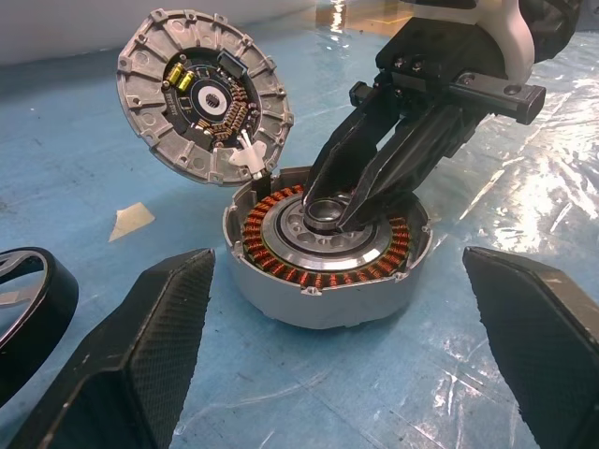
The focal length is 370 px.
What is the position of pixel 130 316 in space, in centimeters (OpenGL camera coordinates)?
(-3.2, -1.7, -6.7)

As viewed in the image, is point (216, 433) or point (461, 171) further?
point (461, 171)

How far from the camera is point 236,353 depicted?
15.6 cm

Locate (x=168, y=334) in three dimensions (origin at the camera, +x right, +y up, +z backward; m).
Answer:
(-0.027, -0.021, -0.071)

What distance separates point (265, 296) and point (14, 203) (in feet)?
0.68

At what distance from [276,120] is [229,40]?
46mm

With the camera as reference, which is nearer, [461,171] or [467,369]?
[467,369]

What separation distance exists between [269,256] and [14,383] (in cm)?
9.4

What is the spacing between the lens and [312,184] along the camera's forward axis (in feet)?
0.58

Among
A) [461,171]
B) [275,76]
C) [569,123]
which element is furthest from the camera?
[569,123]

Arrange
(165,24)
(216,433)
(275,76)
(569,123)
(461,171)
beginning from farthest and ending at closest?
(569,123) > (461,171) > (275,76) > (165,24) > (216,433)

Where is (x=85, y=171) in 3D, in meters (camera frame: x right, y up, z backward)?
(-0.162, 0.040, -0.268)

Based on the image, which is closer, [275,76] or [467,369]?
[467,369]

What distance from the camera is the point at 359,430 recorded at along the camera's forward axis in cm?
13.2

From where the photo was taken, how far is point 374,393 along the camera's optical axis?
143mm

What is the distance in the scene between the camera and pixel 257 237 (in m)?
0.16

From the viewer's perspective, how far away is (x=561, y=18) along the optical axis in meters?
0.16

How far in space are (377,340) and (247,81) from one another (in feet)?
0.47

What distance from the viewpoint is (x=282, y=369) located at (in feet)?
0.50

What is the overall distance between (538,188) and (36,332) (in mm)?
293

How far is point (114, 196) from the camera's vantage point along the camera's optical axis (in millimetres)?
241

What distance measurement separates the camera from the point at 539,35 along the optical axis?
164mm

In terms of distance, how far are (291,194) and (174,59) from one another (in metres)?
0.08
